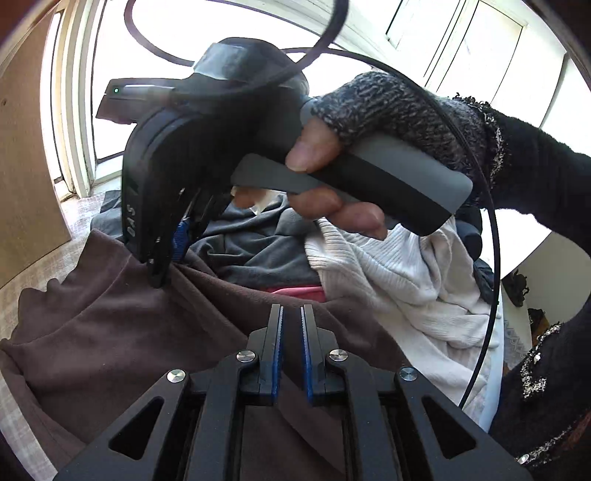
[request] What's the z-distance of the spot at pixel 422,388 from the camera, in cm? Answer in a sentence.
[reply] The spot at pixel 422,388 has a depth from the camera of 5.4 cm.
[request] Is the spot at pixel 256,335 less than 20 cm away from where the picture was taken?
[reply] Yep.
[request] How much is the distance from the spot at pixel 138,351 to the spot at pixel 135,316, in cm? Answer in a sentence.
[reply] The Euclidean distance from the spot at pixel 138,351 to the spot at pixel 135,316 measures 2.7 cm.
